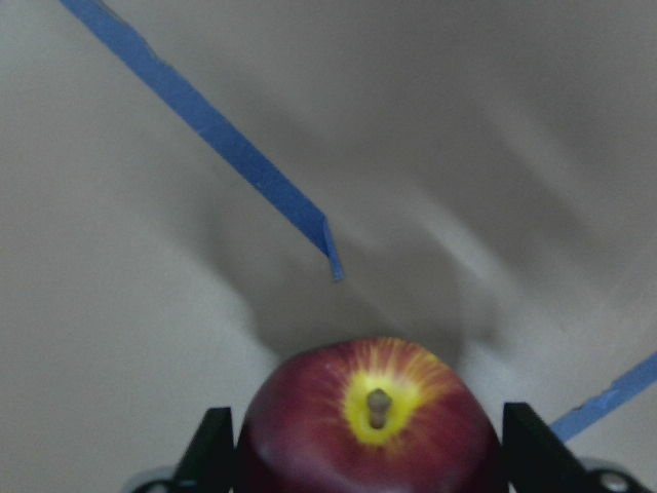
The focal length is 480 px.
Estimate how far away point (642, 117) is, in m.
0.137
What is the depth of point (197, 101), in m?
0.147
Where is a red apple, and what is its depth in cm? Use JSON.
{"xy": [361, 415], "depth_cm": 13.5}
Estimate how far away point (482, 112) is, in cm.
14.1
